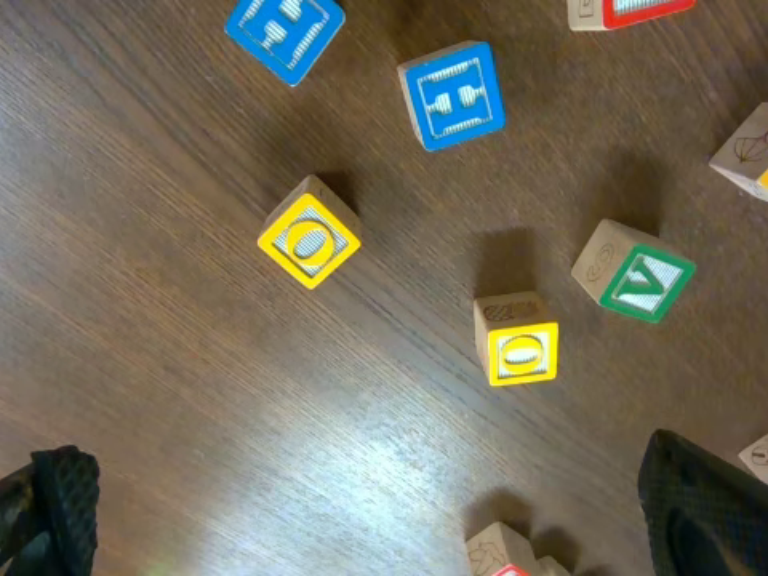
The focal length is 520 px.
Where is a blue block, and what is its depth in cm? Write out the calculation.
Position in the image: (450, 82)
Edge pixels: (410, 110), (496, 81)
Span in pixels = √((496 - 410)² + (110 - 81)²) = 91 px
Real span ≈ 3.1 cm
Distance from the camera = focal length × real span / span in pixels = 520 × 3.1 / 91 = 17.7 cm
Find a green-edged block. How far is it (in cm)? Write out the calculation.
Position in the image: (656, 272)
Edge pixels: (628, 314), (668, 253)
Span in pixels = √((668 - 628)² + (314 - 253)²) = 73 px
Real span ≈ 2.9 cm
Distance from the camera = focal length × real span / span in pixels = 520 × 2.9 / 73 = 20.7 cm
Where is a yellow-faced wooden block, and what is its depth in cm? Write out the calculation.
Position in the image: (514, 322)
Edge pixels: (513, 295), (521, 382)
Span in pixels = √((521 - 513)² + (382 - 295)²) = 87 px
Real span ≈ 4.0 cm
Distance from the camera = focal length × real span / span in pixels = 520 × 4.0 / 87 = 23.9 cm
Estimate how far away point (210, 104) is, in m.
0.213
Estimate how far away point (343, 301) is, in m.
0.252
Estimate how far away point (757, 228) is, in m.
0.236
